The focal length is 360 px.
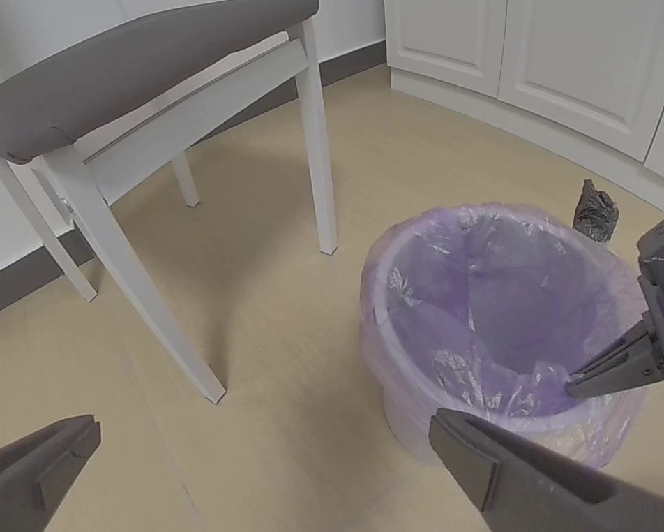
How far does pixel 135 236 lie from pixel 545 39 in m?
1.05

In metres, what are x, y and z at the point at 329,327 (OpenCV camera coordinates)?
(-0.003, 0.096, 0.571)

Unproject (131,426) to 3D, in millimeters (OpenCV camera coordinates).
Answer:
(-287, 246, 459)

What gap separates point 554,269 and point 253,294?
0.45 m

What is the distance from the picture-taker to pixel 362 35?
1202 mm

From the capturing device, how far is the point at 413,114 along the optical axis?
1.03m

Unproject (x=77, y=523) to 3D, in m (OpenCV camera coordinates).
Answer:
(-0.328, 0.367, 0.356)

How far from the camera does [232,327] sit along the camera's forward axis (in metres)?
0.58

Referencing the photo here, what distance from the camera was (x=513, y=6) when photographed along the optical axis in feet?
2.28

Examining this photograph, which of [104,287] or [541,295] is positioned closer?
[541,295]

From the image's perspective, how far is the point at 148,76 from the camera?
21.2cm

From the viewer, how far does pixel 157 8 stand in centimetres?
71.9

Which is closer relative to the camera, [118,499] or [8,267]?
[118,499]

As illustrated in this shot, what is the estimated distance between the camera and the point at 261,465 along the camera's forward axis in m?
0.43

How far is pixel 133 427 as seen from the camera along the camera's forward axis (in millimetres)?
459

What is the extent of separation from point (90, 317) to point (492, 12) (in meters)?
1.13

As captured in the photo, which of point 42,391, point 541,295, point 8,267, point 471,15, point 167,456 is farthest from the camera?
point 471,15

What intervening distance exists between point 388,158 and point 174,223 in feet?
1.77

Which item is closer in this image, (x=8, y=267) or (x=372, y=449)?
(x=372, y=449)

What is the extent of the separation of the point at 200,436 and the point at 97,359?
0.25 m

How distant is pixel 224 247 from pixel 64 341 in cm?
37.0

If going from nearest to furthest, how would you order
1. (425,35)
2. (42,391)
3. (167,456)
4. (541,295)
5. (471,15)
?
(541,295) → (167,456) → (42,391) → (471,15) → (425,35)

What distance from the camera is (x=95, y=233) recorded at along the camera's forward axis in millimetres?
244
